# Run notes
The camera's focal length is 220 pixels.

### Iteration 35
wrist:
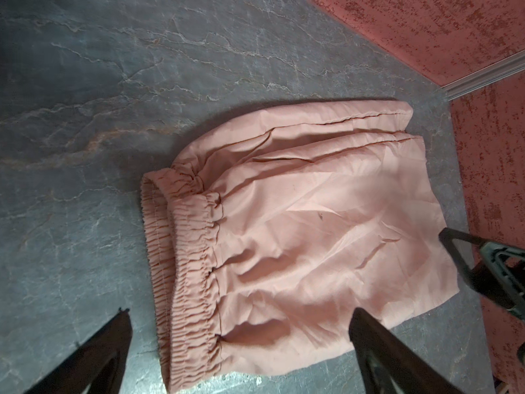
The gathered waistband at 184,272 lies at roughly 0.16 m from the camera.
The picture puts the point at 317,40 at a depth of 0.37 m.
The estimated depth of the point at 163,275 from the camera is 0.19 m.

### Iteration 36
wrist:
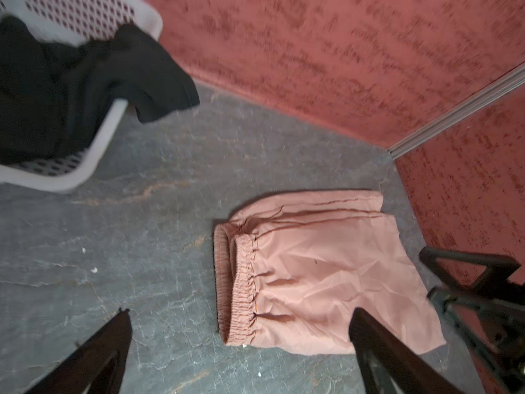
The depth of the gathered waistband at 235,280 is 0.31 m.
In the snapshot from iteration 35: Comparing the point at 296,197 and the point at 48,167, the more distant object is the point at 296,197.
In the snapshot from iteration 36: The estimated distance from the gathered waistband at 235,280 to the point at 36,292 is 0.24 m.
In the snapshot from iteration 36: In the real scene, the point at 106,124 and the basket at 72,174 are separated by 0.07 m, point to point.
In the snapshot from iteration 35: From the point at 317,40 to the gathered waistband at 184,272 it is 0.39 m.
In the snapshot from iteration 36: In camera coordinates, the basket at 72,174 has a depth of 0.21 m.
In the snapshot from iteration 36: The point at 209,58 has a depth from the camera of 0.50 m.
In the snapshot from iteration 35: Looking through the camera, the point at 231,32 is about 0.28 m away.
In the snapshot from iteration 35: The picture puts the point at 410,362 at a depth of 0.07 m.
